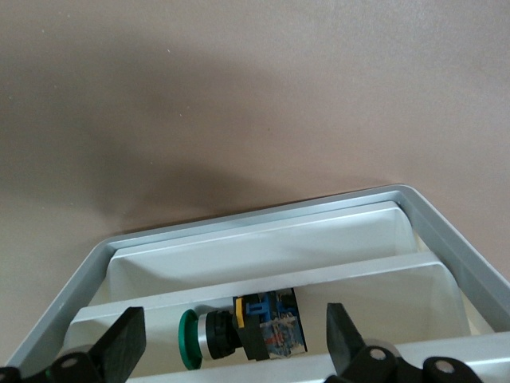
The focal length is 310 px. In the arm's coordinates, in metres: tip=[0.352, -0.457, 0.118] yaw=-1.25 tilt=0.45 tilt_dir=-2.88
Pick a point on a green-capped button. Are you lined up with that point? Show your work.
Green-capped button: pixel (239, 332)
Where the gripper would land: (248, 196)
Gap right in the picture ~ -0.001 m
Gap up in the picture ~ -0.024 m
Picture right, in the arm's axes = (cos(yaw), sin(yaw)) = (cos(-1.25), sin(-1.25)) = (0.315, -0.949)
Picture up, in the arm's axes = (-sin(yaw), cos(yaw)) = (0.949, 0.315)
Move = gap right * picture right + gap up * picture up = -0.001 * (0.315, -0.949) + (-0.024) * (0.949, 0.315) = (-0.023, -0.007) m
Goal = tip + move = (0.352, -0.457) + (-0.023, -0.007) = (0.329, -0.464) m
Distance to move = sqrt((-0.023)**2 + (-0.007)**2) = 0.024 m
Lined up (within 0.02 m)? 0.024 >= 0.02, so no
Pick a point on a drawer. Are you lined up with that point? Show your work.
Drawer: pixel (263, 231)
Where the gripper would land: (248, 196)
Gap right in the picture ~ 0.013 m
Gap up in the picture ~ -0.021 m
Picture right, in the arm's axes = (cos(yaw), sin(yaw)) = (cos(-1.25), sin(-1.25)) = (0.315, -0.949)
Picture up, in the arm's axes = (-sin(yaw), cos(yaw)) = (0.949, 0.315)
Move = gap right * picture right + gap up * picture up = 0.013 * (0.315, -0.949) + (-0.021) * (0.949, 0.315) = (-0.016, -0.019) m
Goal = tip + move = (0.352, -0.457) + (-0.016, -0.019) = (0.336, -0.476) m
Distance to move = sqrt((-0.016)**2 + (-0.019)**2) = 0.025 m
Lined up (within 0.02 m)? 0.025 >= 0.02, so no
